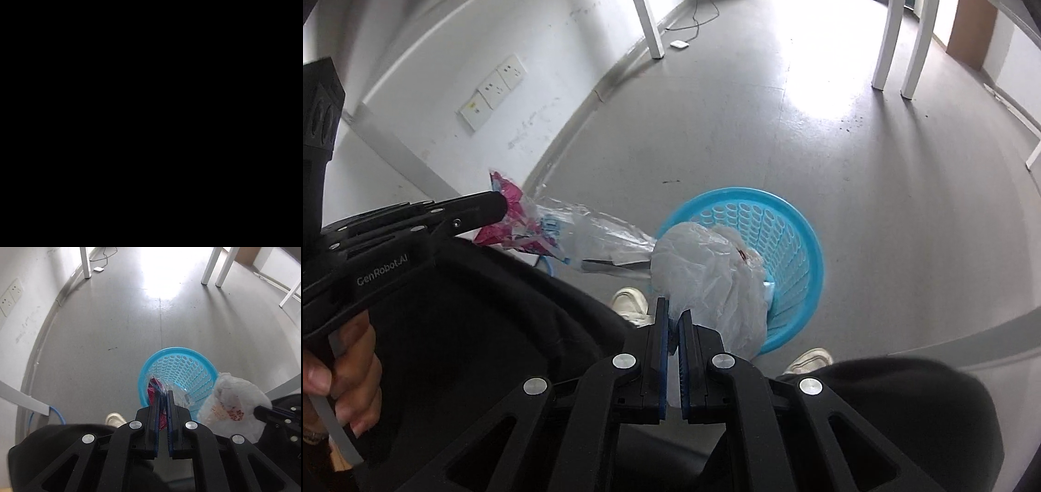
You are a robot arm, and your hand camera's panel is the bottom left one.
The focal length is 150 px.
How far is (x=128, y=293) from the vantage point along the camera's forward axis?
97.9cm

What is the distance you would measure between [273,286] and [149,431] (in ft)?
9.21

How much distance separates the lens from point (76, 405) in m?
0.63

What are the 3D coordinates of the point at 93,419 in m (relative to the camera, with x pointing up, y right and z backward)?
(-0.222, -0.257, -0.619)

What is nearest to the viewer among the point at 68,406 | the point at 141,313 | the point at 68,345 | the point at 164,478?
the point at 164,478

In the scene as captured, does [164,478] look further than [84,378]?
No

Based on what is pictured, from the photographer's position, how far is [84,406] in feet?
2.09

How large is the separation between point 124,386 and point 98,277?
0.97 m

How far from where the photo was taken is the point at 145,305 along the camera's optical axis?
93.7 centimetres

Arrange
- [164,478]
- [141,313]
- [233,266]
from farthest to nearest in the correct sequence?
[233,266]
[141,313]
[164,478]

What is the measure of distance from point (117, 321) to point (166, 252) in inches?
50.69

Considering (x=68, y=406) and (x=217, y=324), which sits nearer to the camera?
(x=68, y=406)

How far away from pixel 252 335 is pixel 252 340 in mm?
54

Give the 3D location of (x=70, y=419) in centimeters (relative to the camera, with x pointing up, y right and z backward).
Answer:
(-23.1, -37.0, -60.3)

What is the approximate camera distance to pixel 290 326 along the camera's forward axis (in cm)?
112.0

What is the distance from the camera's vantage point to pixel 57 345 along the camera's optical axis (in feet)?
2.47

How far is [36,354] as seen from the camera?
678 millimetres

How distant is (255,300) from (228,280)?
0.38 metres

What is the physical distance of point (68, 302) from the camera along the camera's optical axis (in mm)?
902

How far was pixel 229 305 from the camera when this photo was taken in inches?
41.44

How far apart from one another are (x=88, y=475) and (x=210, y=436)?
64 millimetres

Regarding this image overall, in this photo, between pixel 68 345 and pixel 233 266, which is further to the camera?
pixel 233 266

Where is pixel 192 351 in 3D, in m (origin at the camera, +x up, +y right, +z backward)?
(0.062, 0.145, -0.508)
